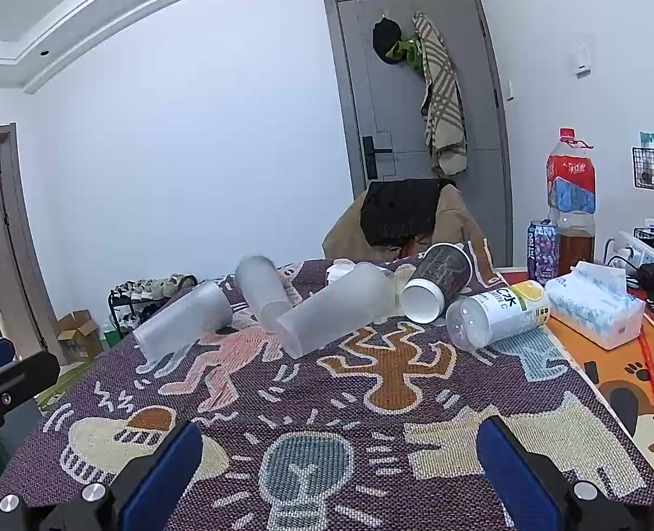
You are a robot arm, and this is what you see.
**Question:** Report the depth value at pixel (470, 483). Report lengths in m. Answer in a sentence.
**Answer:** Seen from the camera, pixel (470, 483) lies at a depth of 0.201 meters.

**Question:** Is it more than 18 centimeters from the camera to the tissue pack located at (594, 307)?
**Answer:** Yes

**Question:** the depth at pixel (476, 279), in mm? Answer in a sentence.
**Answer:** Looking through the camera, pixel (476, 279) is about 600 millimeters away.

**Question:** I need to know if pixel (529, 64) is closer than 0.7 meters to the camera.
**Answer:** No

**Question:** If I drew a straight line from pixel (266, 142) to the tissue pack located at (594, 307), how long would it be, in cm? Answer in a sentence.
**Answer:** From pixel (266, 142) to the tissue pack located at (594, 307) it is 179.9 centimeters.

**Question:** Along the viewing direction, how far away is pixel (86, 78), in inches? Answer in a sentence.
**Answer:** Measured from the camera, pixel (86, 78) is 69.4 inches away.

